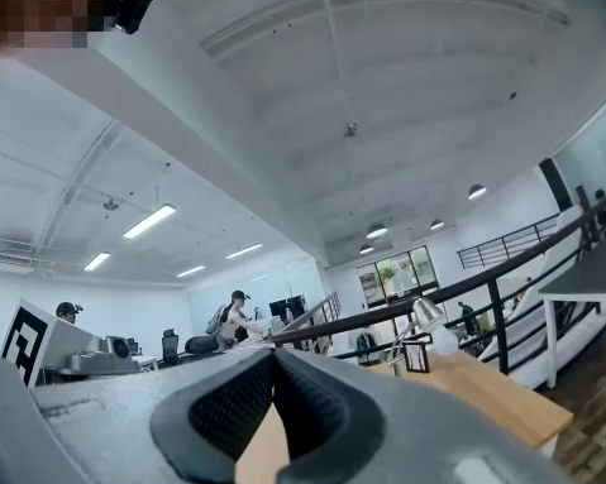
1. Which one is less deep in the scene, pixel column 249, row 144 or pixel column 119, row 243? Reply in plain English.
In the depth comparison of pixel column 249, row 144 and pixel column 119, row 243, the closer one is pixel column 249, row 144.
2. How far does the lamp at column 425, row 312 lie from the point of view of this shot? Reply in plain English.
Seen from the camera, the lamp at column 425, row 312 lies at a depth of 36 centimetres.
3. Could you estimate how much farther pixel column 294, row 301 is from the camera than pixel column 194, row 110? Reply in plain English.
Seen from the camera, pixel column 294, row 301 lies further off than pixel column 194, row 110 by about 349 centimetres.
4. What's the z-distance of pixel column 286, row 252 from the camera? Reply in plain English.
The z-distance from the camera to pixel column 286, row 252 is 632 centimetres.
